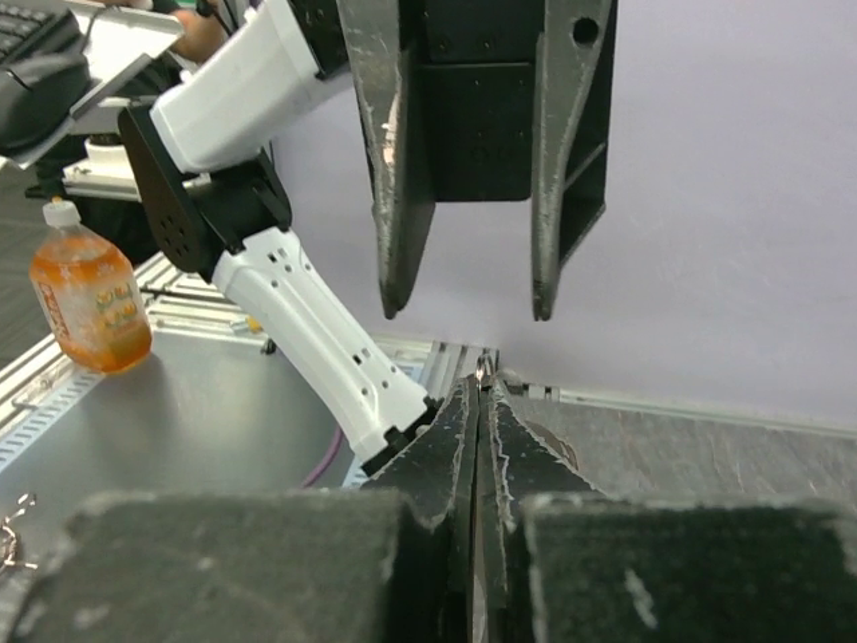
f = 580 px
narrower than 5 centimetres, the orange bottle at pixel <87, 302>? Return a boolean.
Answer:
false
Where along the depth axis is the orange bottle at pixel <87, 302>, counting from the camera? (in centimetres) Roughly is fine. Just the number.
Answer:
64
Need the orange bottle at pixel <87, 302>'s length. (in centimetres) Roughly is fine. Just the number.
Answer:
21
